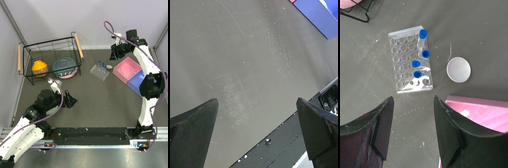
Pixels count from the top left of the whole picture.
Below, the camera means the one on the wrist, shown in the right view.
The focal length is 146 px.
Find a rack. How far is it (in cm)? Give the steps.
Pixel: (405, 64)
Opposite edges: (407, 29), (416, 91)
Apparent span = √((416 - 407)² + (91 - 29)²) = 63 px
Physical span ≈ 13.1 cm
Distance from the camera = focal length × physical span / apparent span = 146 × 13.1 / 63 = 30.4 cm
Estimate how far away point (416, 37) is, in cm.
29.8
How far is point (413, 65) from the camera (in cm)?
24.6
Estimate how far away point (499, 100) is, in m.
0.29
